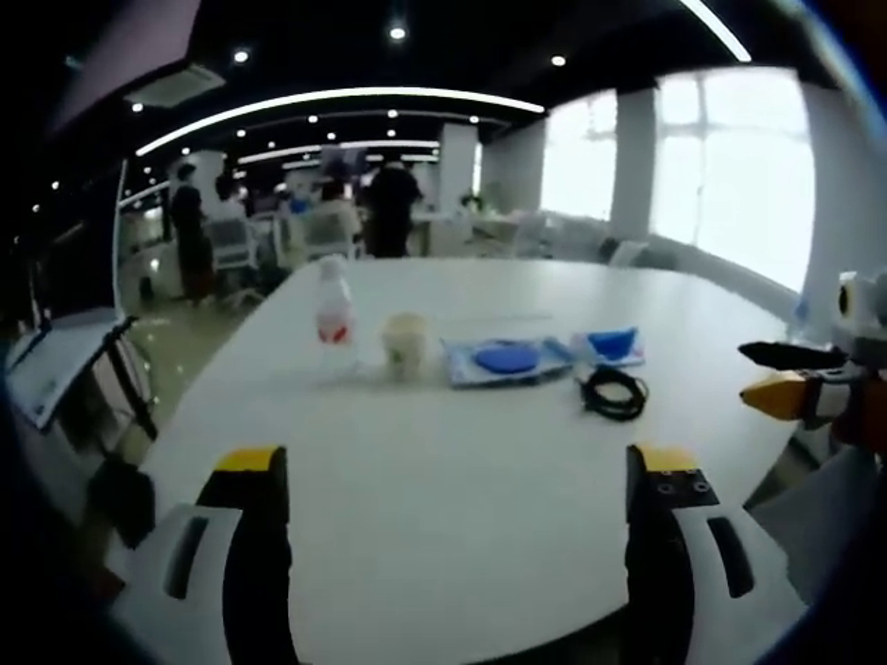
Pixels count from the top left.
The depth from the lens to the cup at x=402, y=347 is 0.384 m.
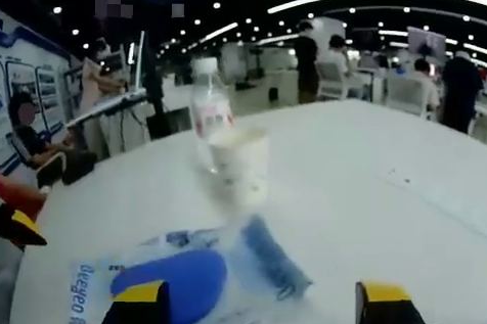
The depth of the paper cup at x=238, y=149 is 0.218 m.
